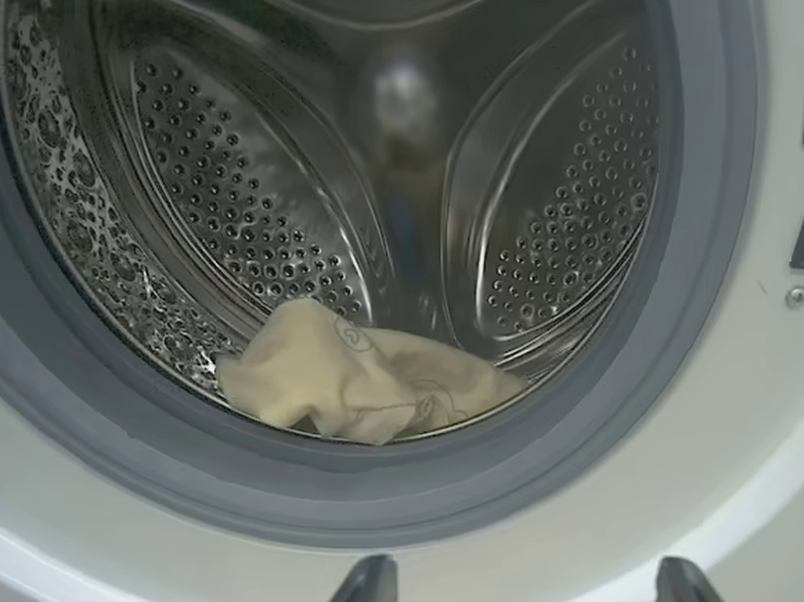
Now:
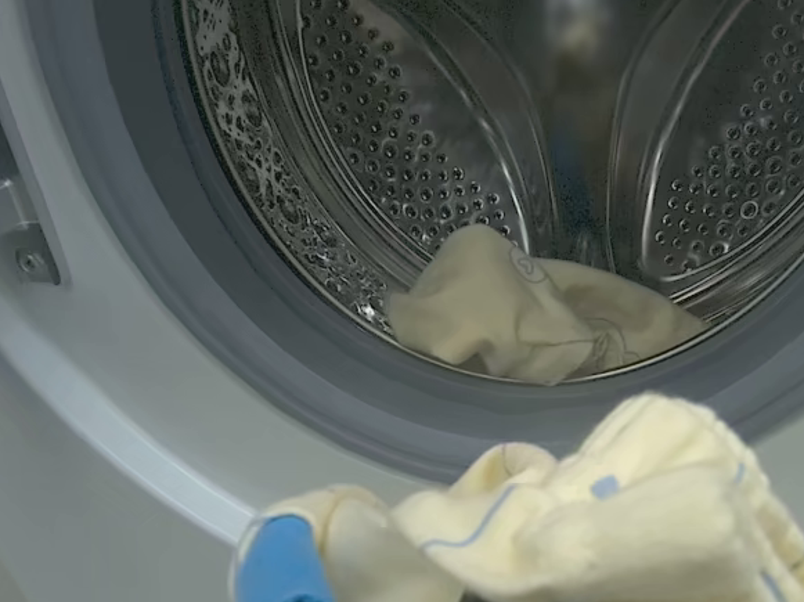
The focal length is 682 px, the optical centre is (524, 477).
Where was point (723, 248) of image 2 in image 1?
[551, 311]
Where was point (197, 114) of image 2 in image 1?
[12, 181]
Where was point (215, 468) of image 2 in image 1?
[35, 534]
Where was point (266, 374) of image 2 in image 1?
[87, 442]
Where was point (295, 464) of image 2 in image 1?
[125, 528]
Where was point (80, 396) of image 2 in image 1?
out of view
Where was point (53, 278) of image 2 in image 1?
out of view
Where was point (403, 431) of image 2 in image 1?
[229, 493]
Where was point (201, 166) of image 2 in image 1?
[20, 240]
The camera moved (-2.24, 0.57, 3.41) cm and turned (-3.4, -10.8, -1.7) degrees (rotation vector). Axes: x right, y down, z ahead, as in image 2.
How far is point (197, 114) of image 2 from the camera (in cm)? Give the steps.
Match in image 1: (12, 181)
Lens distortion: too large to triangulate
Depth by eye ≈ 29.6 cm
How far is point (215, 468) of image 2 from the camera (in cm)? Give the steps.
Match in image 1: (35, 534)
Lens distortion: too large to triangulate
Depth by eye ≈ 32.9 cm
